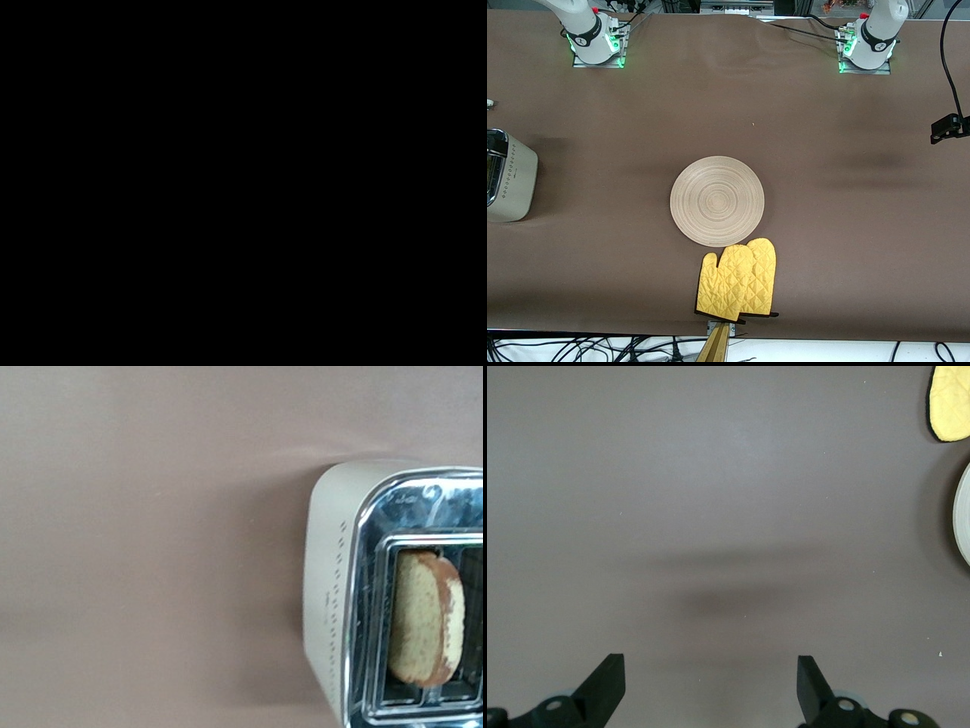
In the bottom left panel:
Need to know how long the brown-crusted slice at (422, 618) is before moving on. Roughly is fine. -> 11 cm
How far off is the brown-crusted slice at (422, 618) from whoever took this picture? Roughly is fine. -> 35 cm
